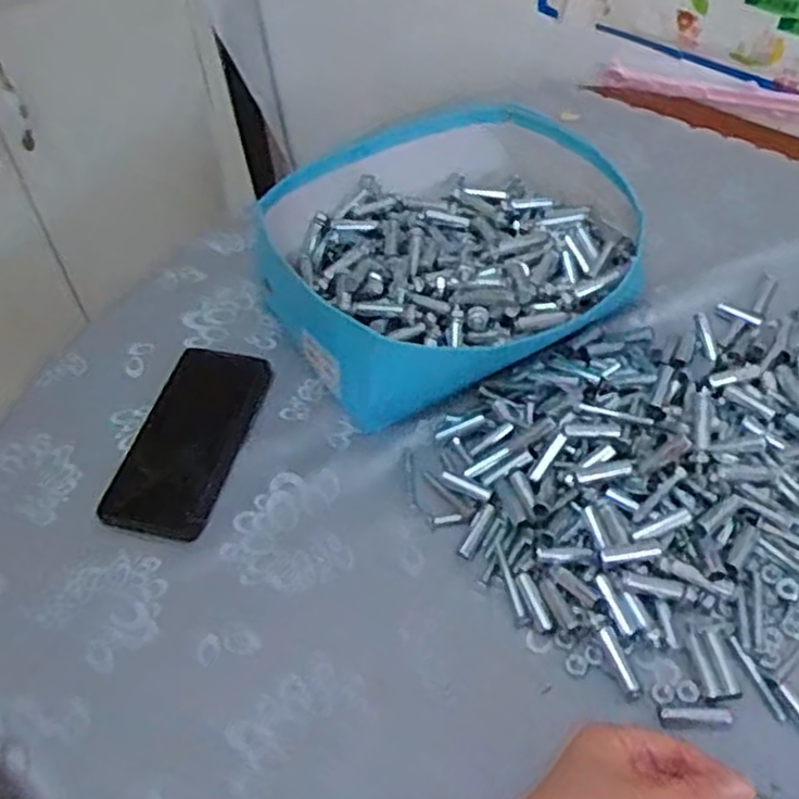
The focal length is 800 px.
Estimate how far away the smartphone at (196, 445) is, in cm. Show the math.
Edge pixels: (231, 352), (145, 534)
Real size across the line of sight ≈ 15.3 cm
Size in pixels = √((231 - 145)² + (534 - 352)²) = 201 px
Depth = focal length × real size / size in pixels = 800 × 15.3 / 201 = 60.9 cm
